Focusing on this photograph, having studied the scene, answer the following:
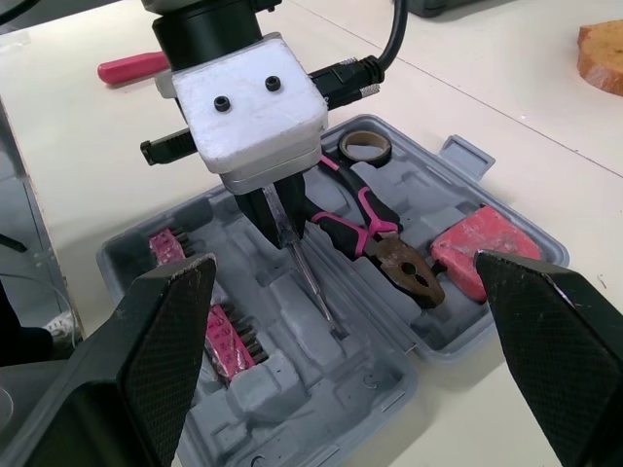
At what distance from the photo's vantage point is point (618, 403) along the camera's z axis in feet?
0.189

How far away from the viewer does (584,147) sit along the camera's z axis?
31.0 centimetres

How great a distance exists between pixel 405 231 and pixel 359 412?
0.121m

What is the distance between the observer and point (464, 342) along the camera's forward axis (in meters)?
0.207

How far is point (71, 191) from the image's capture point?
13.23 inches

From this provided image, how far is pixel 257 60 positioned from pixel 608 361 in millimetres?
141

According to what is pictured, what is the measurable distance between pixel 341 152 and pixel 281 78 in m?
0.173

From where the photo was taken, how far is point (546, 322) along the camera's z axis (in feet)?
0.238

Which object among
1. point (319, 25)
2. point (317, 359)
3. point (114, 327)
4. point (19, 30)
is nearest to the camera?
point (114, 327)

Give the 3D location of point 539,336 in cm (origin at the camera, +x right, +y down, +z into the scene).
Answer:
(4.6, 1.9, 7.5)

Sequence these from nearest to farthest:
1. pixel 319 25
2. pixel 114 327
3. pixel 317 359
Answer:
pixel 114 327 → pixel 317 359 → pixel 319 25

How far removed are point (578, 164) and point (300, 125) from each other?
274 mm

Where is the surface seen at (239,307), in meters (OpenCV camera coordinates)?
(-0.043, 0.042, 0.240)

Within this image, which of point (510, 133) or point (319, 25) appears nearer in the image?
point (510, 133)

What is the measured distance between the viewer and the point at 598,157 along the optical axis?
30.1cm

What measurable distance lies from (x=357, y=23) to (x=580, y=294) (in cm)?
50.3

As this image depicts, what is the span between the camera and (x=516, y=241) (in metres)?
0.234

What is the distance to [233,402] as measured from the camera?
7.98 inches

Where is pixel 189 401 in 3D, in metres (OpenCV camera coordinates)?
(-0.025, 0.034, 0.081)

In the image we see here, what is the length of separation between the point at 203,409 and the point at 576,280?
18.8cm

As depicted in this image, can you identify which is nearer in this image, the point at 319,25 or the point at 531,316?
the point at 531,316

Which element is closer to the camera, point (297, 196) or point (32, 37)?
point (297, 196)

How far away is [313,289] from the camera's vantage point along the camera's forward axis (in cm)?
23.8
